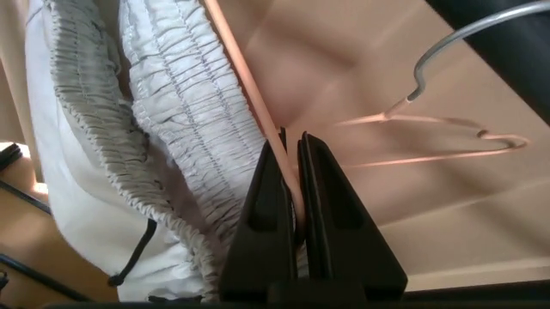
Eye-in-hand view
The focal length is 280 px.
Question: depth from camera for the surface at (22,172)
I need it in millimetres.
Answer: I'd estimate 908mm.

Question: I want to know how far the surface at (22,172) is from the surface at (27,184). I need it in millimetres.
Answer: Roughly 47mm in a straight line.

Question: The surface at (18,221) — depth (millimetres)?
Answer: I'd say 855mm.

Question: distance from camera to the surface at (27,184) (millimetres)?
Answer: 900mm.

